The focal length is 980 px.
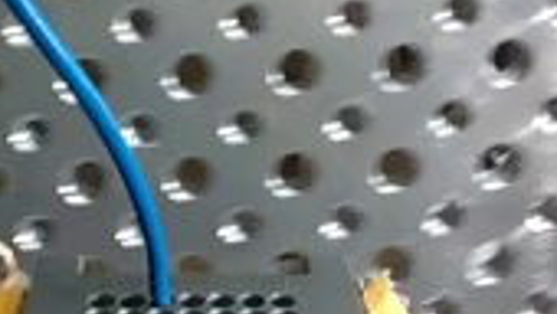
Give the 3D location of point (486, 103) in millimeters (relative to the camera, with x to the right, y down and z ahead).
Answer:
(40, -10, 195)

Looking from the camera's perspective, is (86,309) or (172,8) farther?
(172,8)

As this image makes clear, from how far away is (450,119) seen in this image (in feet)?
0.65

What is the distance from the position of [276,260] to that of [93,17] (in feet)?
0.20

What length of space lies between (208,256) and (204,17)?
0.05m

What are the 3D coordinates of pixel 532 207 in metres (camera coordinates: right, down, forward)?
(0.050, 0.010, 0.202)

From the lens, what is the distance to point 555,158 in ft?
0.66

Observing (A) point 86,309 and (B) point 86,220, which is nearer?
(A) point 86,309

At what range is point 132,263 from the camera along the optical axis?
193 mm

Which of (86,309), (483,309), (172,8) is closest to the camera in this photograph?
(86,309)

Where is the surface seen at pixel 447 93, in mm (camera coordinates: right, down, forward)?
(32, -12, 193)

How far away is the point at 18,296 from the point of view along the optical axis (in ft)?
0.39

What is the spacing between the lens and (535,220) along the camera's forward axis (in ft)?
0.67

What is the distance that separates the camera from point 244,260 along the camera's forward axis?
196 mm

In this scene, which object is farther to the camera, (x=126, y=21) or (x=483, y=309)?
(x=483, y=309)

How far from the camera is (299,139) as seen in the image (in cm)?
19.2

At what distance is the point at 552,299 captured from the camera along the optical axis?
0.21 metres

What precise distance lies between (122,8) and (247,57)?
25 mm

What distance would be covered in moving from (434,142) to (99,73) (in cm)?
6.6

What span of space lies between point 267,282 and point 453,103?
87 mm

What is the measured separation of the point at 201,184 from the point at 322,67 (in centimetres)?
3.3

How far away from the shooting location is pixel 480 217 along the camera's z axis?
0.20 m

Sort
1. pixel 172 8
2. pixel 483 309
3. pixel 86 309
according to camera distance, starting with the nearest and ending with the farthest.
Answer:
pixel 86 309, pixel 172 8, pixel 483 309
